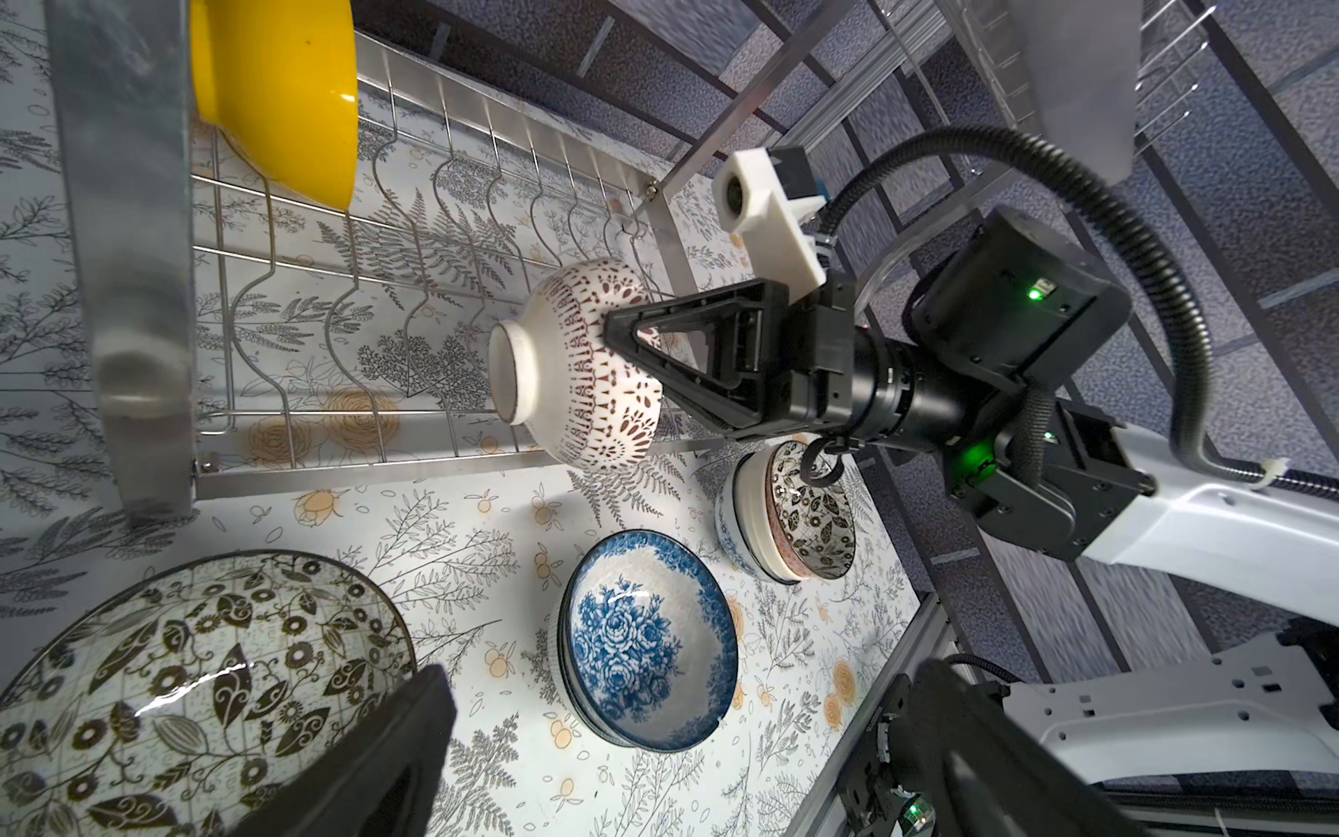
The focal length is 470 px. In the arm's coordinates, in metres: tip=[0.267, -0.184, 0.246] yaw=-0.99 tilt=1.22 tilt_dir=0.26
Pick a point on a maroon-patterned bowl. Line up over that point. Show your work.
Maroon-patterned bowl: pixel (579, 377)
Spot straight below the gripper: (380, 744)
Error right in the image ≈ 0.005 m
Error up in the image ≈ 0.126 m
Image right, in the arm's axes = (cos(yaw), sin(yaw)) = (cos(-0.99), sin(-0.99)) = (0.549, -0.836)
Image up, in the arm's axes = (-sin(yaw), cos(yaw)) = (0.836, 0.549)
Move = error right × image right + error up × image up = 0.005 × (0.549, -0.836) + 0.126 × (0.836, 0.549) = (0.108, 0.065) m
Target = tip + move = (0.267, -0.184) + (0.108, 0.065) = (0.375, -0.119) m
Length of the move = √(0.108² + 0.065²) = 0.126 m
Lined up to begin with (within 0.02 m)? 0.126 ≥ 0.02, so no
